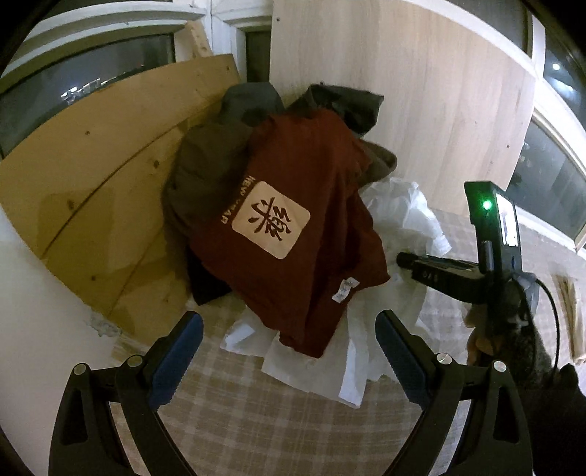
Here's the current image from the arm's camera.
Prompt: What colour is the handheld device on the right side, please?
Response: Mostly black

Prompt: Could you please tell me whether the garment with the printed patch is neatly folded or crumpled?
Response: It is crumpled and draped over the pile.

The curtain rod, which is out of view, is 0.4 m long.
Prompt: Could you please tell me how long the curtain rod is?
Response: 0.4 m

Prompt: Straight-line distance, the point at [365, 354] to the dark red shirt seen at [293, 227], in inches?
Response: 6.0

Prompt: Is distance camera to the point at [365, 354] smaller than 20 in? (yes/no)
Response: Yes.

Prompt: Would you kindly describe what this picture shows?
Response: A black two-fingered gripper faces a pile of dark and white fabric items on a checked cloth beside wooden panels, while a hand on the right holds another gripper-like device.

